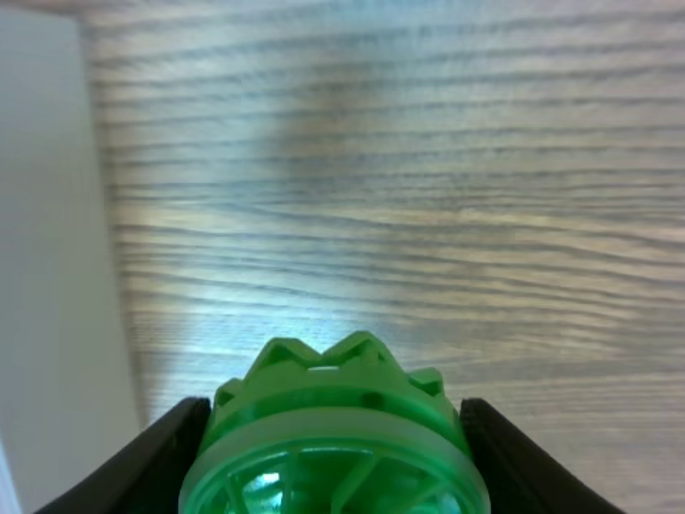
**Relative to the camera, is pixel (156, 337) nearer than pixel (411, 123)?**
nope

**What's the spatial distance between pixel (304, 153) and pixel (283, 97)? Tell me briefly.**
~2.2 centimetres

**ok so pixel (32, 471) and pixel (283, 97), which one is further away from the camera in this shot
Tell me briefly.**
Looks like pixel (283, 97).

